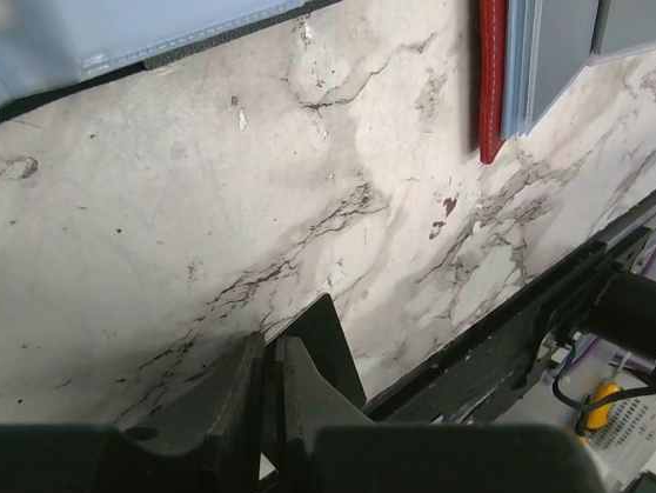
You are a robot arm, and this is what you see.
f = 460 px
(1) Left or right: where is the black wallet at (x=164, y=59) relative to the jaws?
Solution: left
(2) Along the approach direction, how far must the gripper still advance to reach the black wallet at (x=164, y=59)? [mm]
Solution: 11 mm
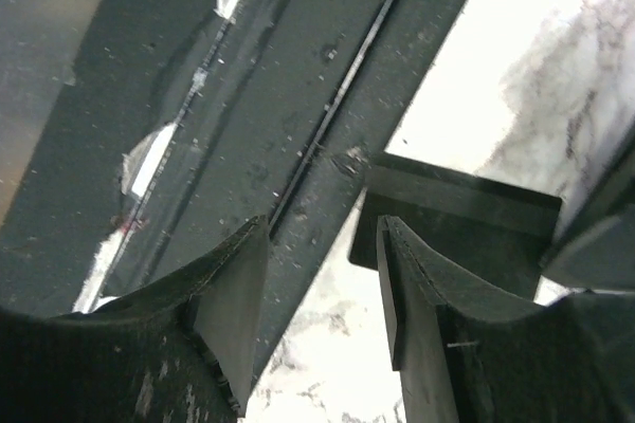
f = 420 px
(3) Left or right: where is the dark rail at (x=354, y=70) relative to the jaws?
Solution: right
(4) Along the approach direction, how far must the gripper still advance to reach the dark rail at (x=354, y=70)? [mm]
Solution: 80 mm
